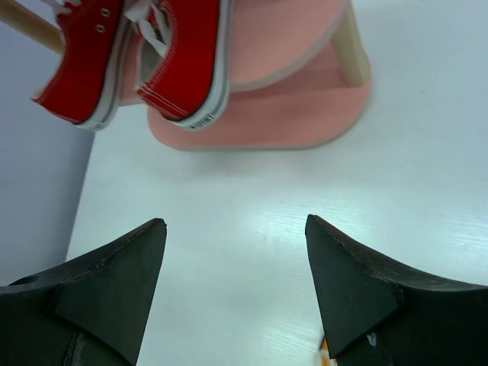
[request] If I flick the shoe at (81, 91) sideways toward whichever left-or-right border of the image is farthest, does it go left or right?
[reply] right
[request] Suppose a fan blew on the shoe from the side that faces the centre of the picture. Which way would it get pushed, left or right?
[reply] left
